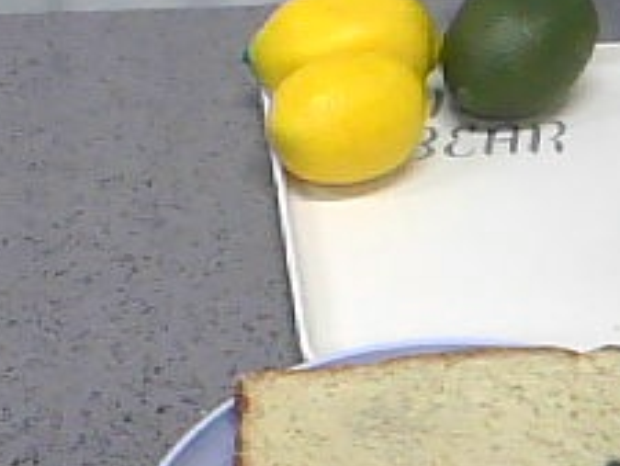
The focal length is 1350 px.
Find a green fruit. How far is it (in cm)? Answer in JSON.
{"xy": [524, 34], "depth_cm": 61.6}
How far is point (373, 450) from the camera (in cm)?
39.3
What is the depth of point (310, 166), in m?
0.587
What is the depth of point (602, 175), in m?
0.612
